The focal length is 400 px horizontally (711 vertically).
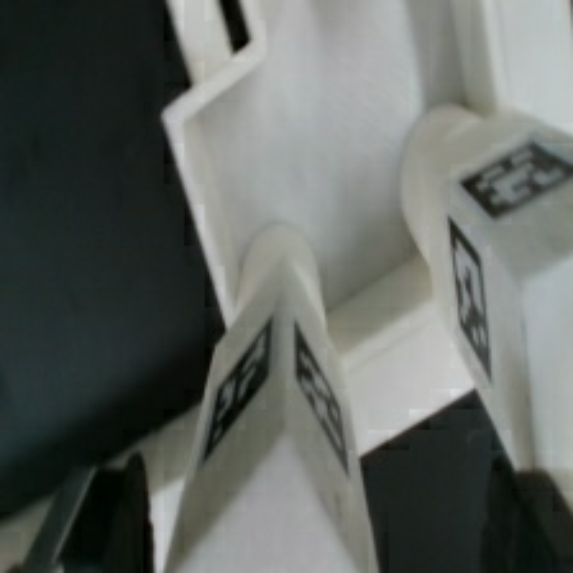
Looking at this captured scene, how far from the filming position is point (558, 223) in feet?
0.263

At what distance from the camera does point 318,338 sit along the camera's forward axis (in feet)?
0.389

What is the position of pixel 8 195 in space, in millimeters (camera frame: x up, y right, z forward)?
(19, -108, 155)

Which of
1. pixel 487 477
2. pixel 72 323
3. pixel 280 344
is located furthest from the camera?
pixel 487 477

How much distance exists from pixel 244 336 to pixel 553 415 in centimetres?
7.4

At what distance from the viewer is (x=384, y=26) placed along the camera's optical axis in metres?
0.145

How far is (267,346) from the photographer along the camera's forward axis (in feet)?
0.321

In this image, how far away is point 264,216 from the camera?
15.7 cm

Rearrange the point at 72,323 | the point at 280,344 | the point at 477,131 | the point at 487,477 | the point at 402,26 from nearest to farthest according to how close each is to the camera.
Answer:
the point at 280,344
the point at 477,131
the point at 402,26
the point at 72,323
the point at 487,477

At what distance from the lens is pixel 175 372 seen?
0.561ft

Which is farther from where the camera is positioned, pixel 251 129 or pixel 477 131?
pixel 251 129

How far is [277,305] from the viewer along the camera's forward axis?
108 mm

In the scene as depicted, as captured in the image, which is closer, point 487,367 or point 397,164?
point 487,367

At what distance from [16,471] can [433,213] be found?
18.4cm

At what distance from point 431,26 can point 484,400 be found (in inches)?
3.13

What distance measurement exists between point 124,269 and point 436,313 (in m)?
0.119

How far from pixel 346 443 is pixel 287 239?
0.202 feet

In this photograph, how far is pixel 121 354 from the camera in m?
0.169

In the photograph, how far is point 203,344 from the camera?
0.169 metres

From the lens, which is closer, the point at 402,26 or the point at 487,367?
the point at 487,367

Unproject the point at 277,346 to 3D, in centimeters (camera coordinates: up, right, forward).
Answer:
(-0.8, -0.3, 9.3)

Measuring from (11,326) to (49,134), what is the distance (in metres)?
0.050

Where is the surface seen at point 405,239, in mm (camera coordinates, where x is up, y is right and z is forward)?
(9, 46, 160)
